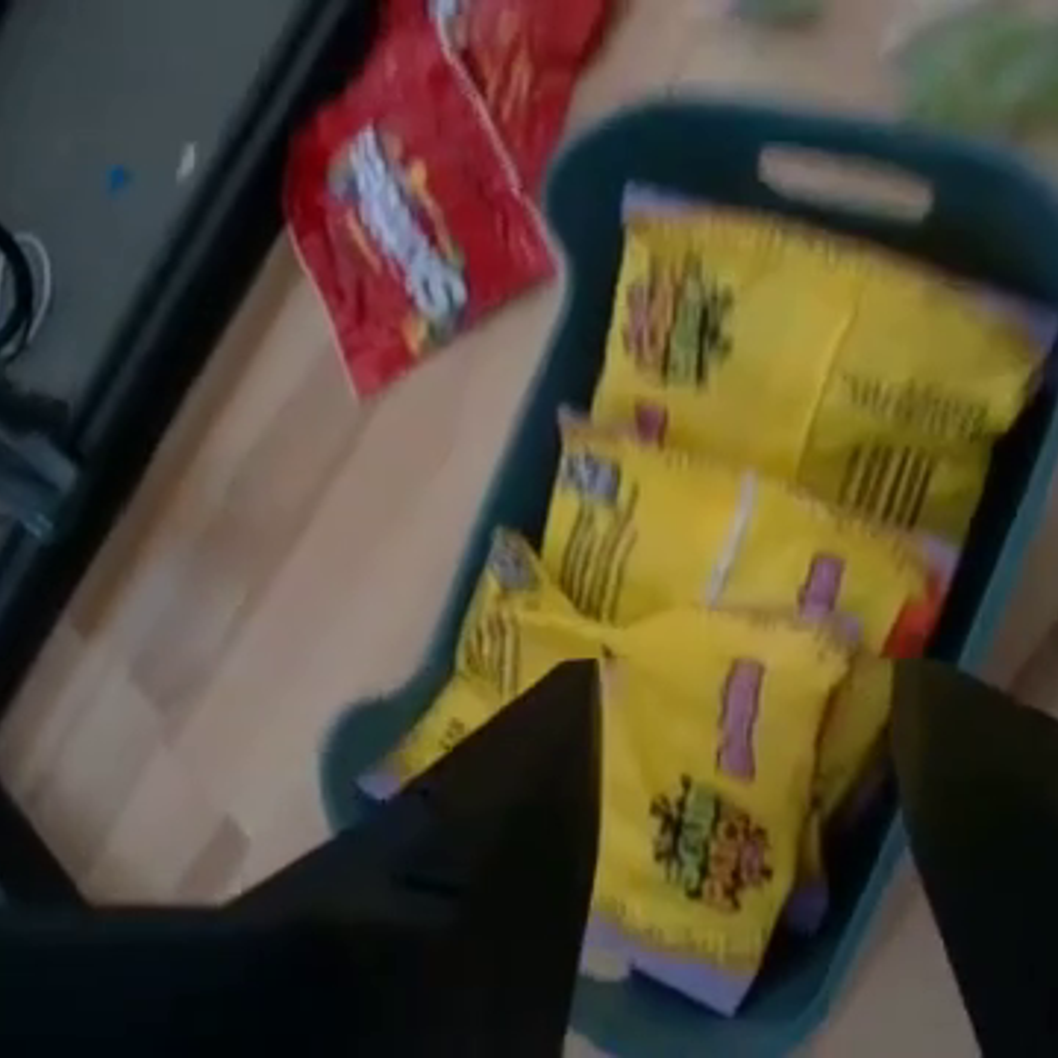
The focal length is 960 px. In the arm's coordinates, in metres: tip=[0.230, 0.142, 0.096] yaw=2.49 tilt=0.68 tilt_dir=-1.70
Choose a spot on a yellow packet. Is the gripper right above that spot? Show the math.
Yellow packet: at (721, 677)
Spot straight below the gripper: (816, 717)
Gap right in the image: about -0.015 m
Gap up in the image: about 0.007 m
Image right, in the arm's axes = (cos(yaw), sin(yaw)) = (cos(2.49), sin(2.49)) = (-0.795, 0.606)
Image up, in the arm's axes = (-sin(yaw), cos(yaw)) = (-0.606, -0.795)
Move = gap right * image right + gap up * image up = -0.015 * (-0.795, 0.606) + 0.007 * (-0.606, -0.795) = (0.008, -0.015) m
New position = tip + move = (0.230, 0.142) + (0.008, -0.015) = (0.238, 0.127) m
Distance to move = sqrt(0.008^2 + (-0.015)^2) = 0.017 m
Lined up (within 0.02 m)? 0.017 < 0.02, so yes
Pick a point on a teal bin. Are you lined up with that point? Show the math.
Teal bin: at (1003, 233)
Spot straight below the gripper: (816, 717)
Gap right in the image: about 0.034 m
Gap up in the image: about 0.076 m
Image right, in the arm's axes = (cos(yaw), sin(yaw)) = (cos(2.49), sin(2.49)) = (-0.795, 0.606)
Image up, in the arm's axes = (-sin(yaw), cos(yaw)) = (-0.606, -0.795)
Move = gap right * image right + gap up * image up = 0.034 * (-0.795, 0.606) + 0.076 * (-0.606, -0.795) = (-0.073, -0.040) m
New position = tip + move = (0.230, 0.142) + (-0.073, -0.040) = (0.157, 0.102) m
Distance to move = sqrt((-0.073)^2 + (-0.040)^2) = 0.083 m
Lined up (within 0.02 m)? 0.083 >= 0.02, so no
